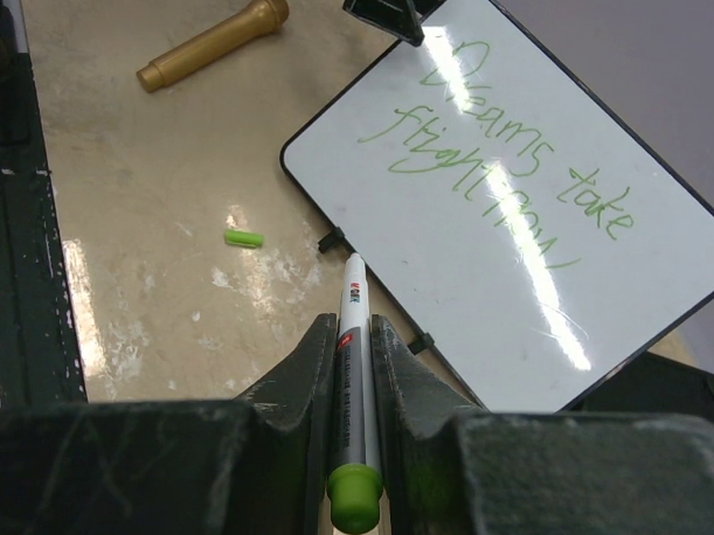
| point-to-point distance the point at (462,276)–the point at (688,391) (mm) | 297 |
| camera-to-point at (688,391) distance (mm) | 511 |
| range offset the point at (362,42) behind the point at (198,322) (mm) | 232 |
